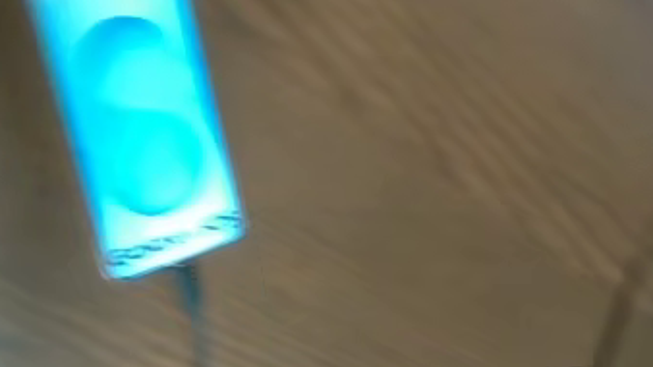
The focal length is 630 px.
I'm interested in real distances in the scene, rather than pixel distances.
The vector from pixel (49, 103) to pixel (559, 298) has a length of 15.7 in.
The depth at pixel (49, 103) is 10.5 in.
From where the picture was taken, pixel (559, 298) is about 19.7 in away.
The direct distance between pixel (412, 56) and pixel (192, 149) works out to 6.1 in.
Pixel (194, 230) has a depth from the camera of 12.0 in.
Pixel (422, 337) has a depth from the camera of 16.6 in.
The distance from pixel (161, 194) to pixel (194, 230) is 1.0 in.
